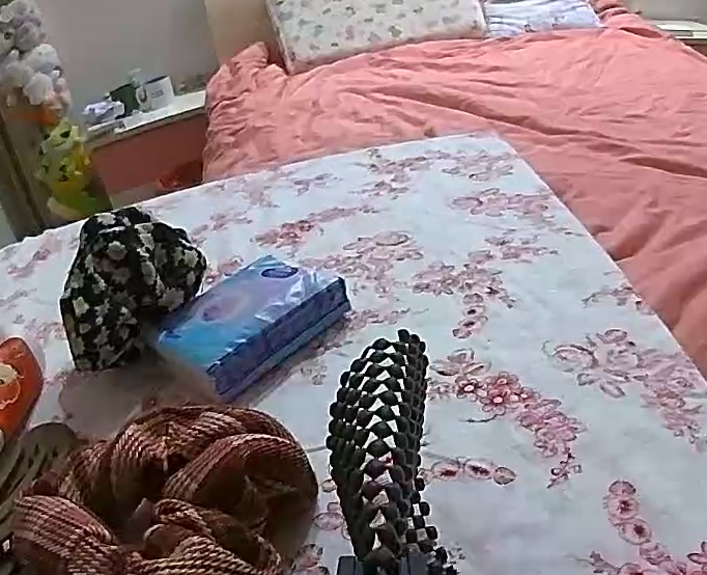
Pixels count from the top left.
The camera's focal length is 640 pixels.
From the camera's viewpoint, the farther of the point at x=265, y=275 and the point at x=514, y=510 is the point at x=265, y=275.
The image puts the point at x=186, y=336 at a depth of 0.248 m.
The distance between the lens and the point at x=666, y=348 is 0.224 m.
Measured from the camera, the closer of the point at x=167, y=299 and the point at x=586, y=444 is the point at x=586, y=444.
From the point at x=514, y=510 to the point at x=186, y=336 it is 0.143 m.
